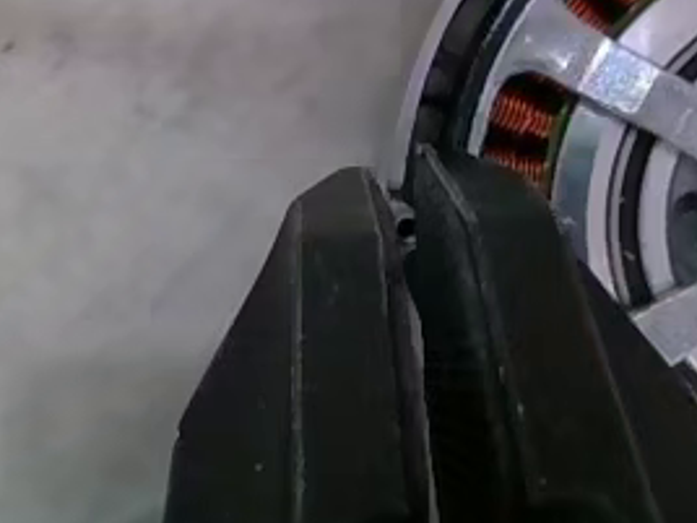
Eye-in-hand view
Question: What's the distance from my viewpoint to the spot at (100,300) in inches? Number only.
Answer: 4.6

Question: In this image, is the spot at (87,42) over 10 in away from the camera? Return a boolean.
Answer: false

Question: Does the spot at (513,287) fall at a range of less than 1 in from the camera? Return a boolean.
Answer: false

Question: The spot at (302,310) closer than 6 in to the lens? Return a boolean.
Answer: true

Question: Find the depth of the spot at (92,446). Give it in inches. Number only.
Answer: 4.6

Question: From this vantage point, how far off is the spot at (604,35) in inches? Number only.
Answer: 4.6

